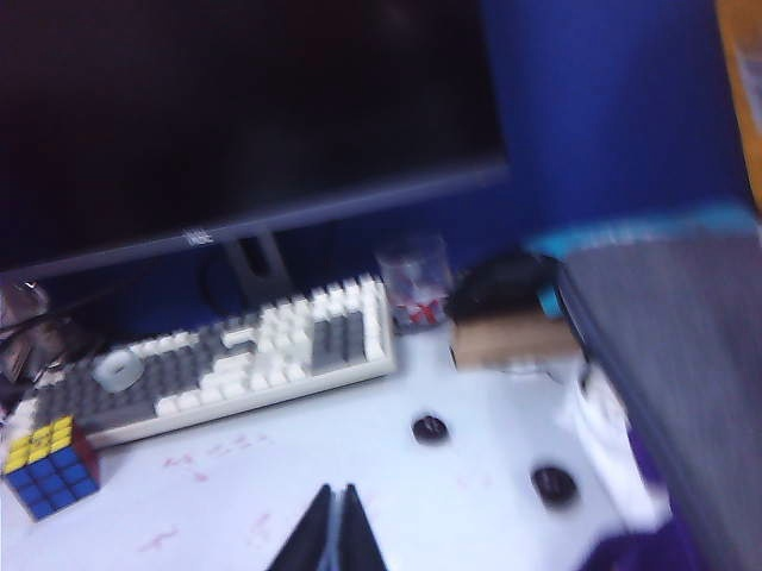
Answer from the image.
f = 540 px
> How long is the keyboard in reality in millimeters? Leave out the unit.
440
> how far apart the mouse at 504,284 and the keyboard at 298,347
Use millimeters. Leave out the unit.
224
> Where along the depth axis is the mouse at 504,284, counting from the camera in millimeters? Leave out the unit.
518
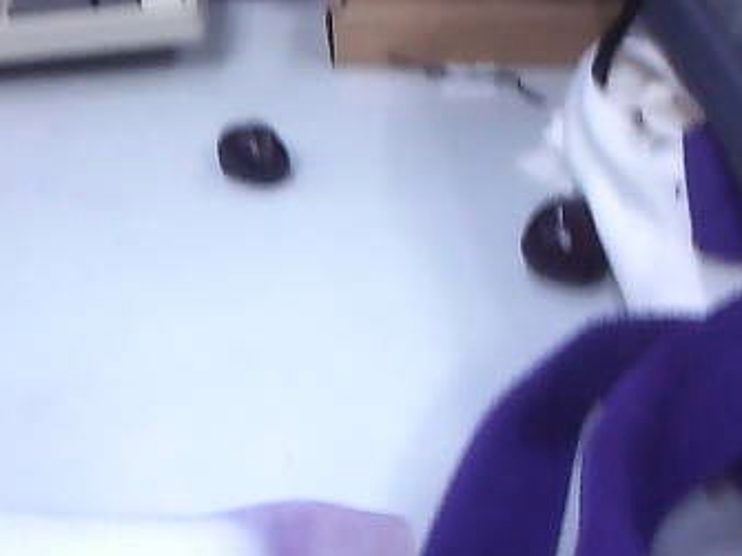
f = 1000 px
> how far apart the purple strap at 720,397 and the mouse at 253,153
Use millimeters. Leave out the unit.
206
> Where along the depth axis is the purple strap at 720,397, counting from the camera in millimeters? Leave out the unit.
243
